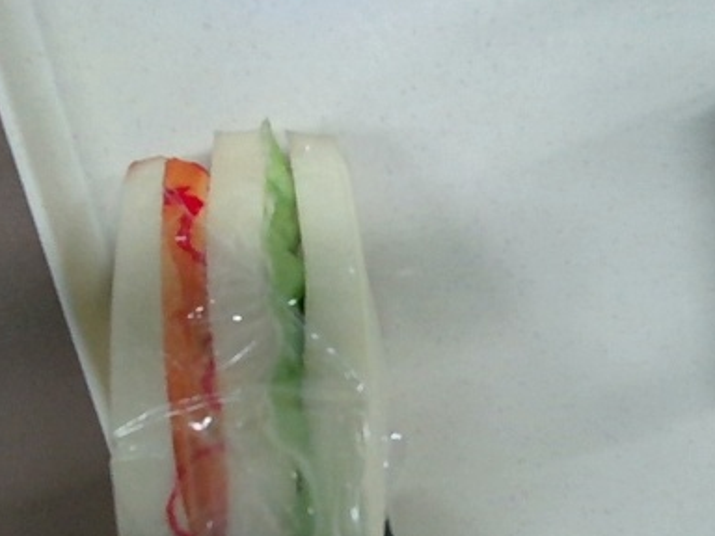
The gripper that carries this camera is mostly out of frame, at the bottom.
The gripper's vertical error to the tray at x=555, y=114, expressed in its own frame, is 3.6 inches up.
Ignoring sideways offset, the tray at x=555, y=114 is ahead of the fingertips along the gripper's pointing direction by 1.1 inches.
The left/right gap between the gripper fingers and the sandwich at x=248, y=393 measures 0.3 inches left.
